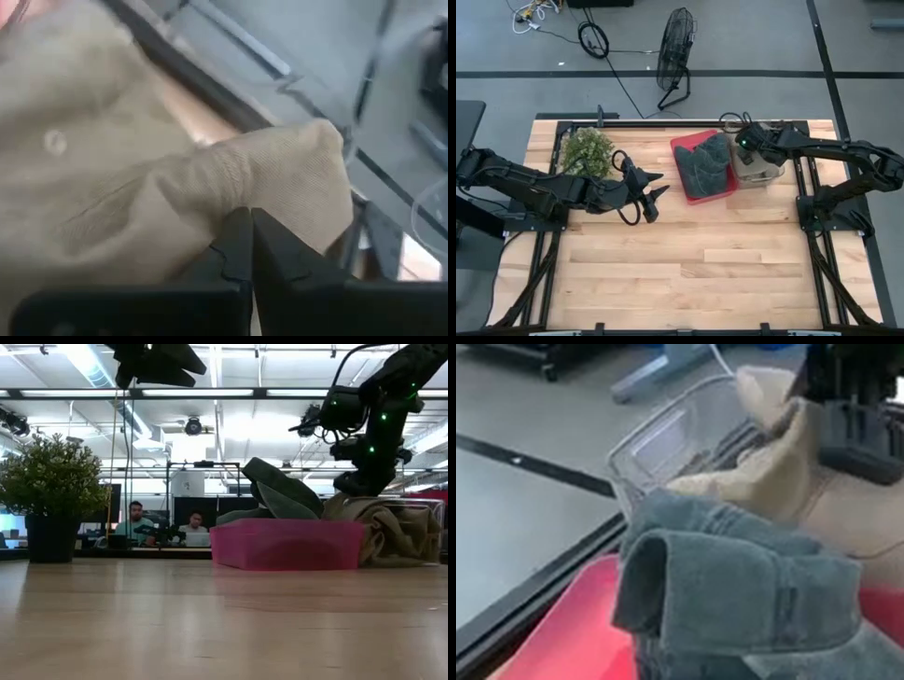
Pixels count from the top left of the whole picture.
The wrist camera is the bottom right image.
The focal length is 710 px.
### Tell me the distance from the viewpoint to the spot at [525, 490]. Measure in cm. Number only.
248.7

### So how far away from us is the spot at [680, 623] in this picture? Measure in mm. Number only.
271

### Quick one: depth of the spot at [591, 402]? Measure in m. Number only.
2.969

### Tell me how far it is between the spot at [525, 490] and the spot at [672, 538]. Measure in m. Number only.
2.261

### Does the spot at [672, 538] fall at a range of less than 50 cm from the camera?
Yes

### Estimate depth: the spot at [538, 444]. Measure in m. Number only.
2.736

